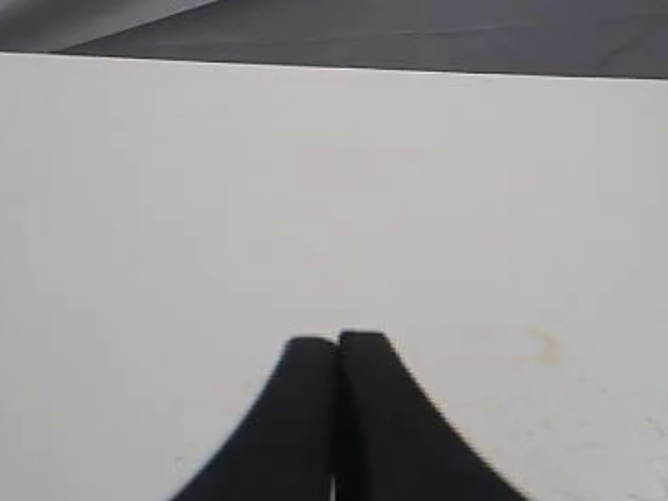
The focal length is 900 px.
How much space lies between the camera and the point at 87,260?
0.466m

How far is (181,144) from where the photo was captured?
572mm

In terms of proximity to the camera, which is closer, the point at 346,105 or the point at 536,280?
the point at 536,280

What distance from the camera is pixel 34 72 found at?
65.0 centimetres

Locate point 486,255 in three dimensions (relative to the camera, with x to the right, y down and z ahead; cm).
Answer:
(8.2, 0.2, 48.6)

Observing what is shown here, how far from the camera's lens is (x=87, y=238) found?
1.584 ft

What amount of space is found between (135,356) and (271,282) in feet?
0.265

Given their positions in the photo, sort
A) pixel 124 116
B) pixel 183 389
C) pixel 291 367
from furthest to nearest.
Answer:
pixel 124 116
pixel 183 389
pixel 291 367

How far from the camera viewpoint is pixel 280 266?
46.9 cm

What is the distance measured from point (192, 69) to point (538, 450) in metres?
0.412

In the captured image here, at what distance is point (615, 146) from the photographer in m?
0.598

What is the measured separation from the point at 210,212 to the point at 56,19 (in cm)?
83.8

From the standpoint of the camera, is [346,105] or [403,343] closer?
[403,343]

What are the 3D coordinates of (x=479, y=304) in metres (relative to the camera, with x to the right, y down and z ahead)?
(0.072, 0.027, 0.450)

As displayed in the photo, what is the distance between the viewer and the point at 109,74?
0.654 meters

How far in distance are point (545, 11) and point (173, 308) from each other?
915 millimetres

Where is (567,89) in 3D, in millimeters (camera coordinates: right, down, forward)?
(174, -120, 672)

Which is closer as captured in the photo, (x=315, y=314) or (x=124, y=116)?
(x=315, y=314)

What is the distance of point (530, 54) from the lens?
1.237 meters

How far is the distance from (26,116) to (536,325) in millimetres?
359

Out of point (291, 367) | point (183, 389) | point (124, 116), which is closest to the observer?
point (291, 367)

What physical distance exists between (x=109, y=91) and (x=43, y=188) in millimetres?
135

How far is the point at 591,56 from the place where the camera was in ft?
4.064
